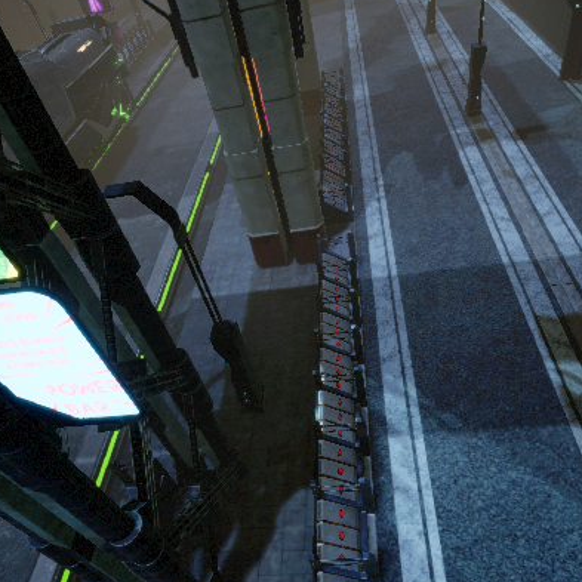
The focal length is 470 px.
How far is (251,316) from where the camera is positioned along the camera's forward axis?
43.2ft

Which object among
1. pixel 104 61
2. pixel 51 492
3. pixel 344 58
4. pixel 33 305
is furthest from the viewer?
pixel 344 58

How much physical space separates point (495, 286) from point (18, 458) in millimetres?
11335

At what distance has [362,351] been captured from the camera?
1077 centimetres

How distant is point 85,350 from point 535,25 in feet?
96.9

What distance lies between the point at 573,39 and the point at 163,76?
26.8 metres

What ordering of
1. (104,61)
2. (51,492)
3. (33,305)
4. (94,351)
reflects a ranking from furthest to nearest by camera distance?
(104,61) > (51,492) > (94,351) > (33,305)

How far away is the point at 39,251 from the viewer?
19.0 feet

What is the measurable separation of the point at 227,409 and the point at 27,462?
281 inches

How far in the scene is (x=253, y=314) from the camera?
1320 centimetres

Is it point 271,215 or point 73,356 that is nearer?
point 73,356

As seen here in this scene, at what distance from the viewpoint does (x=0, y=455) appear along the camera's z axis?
12.7ft

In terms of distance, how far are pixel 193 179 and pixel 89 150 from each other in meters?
5.81

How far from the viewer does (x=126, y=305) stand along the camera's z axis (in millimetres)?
6326

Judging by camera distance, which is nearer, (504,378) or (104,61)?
(504,378)

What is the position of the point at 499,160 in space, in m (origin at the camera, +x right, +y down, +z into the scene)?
(7.20, -4.39, 16.67)

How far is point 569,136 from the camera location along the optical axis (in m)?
17.0

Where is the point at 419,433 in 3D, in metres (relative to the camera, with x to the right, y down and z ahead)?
(2.66, 2.95, 9.45)

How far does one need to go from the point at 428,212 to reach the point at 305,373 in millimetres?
7195

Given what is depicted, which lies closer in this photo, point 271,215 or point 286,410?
point 286,410

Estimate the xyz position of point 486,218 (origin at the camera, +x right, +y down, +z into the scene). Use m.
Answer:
(5.90, -2.11, 14.42)

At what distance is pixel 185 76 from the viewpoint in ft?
115

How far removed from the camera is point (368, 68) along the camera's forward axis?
85.0 ft
